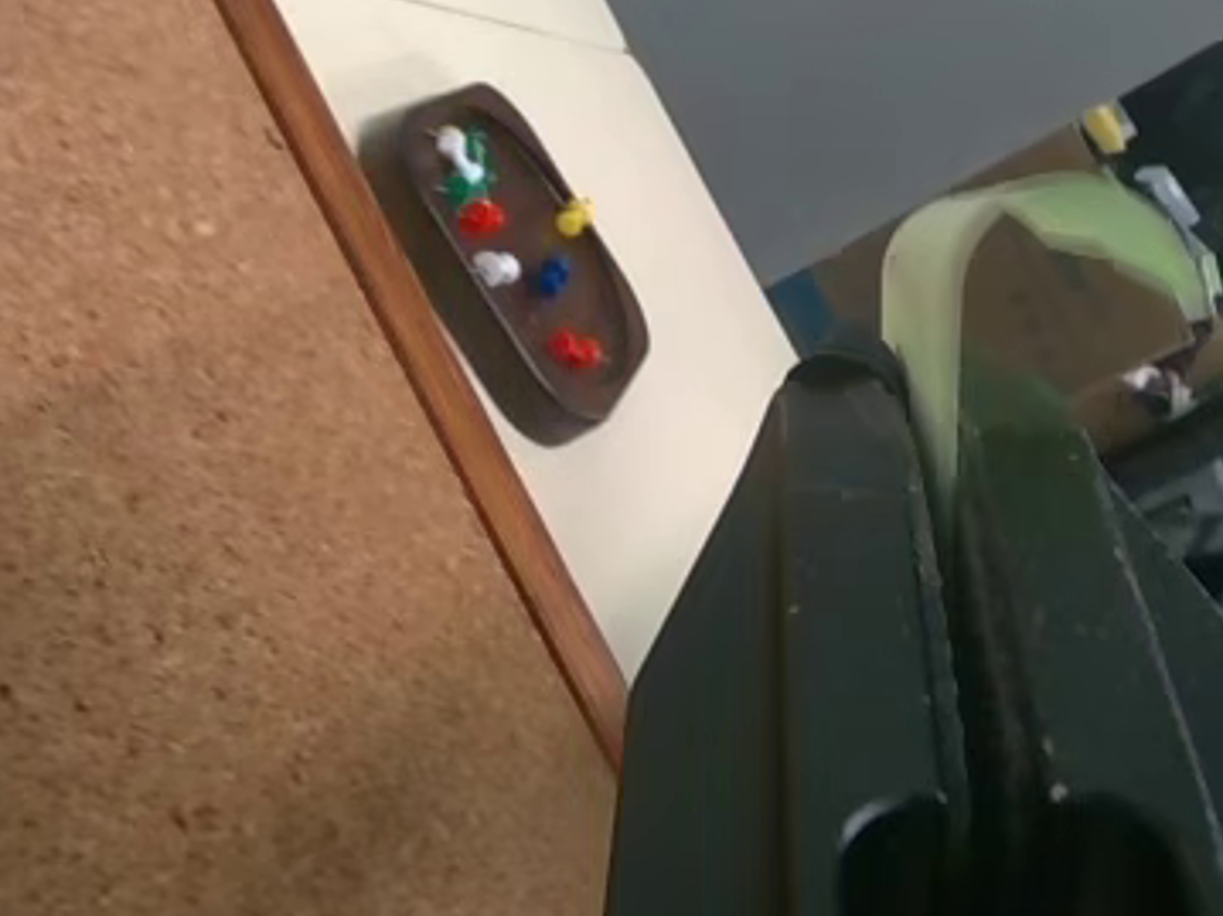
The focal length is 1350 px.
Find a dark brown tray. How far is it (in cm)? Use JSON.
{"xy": [591, 413], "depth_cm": 32.7}
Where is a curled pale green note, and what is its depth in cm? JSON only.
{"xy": [928, 301], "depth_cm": 9.2}
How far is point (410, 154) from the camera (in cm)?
30.4
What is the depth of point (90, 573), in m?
0.16
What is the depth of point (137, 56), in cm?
22.5
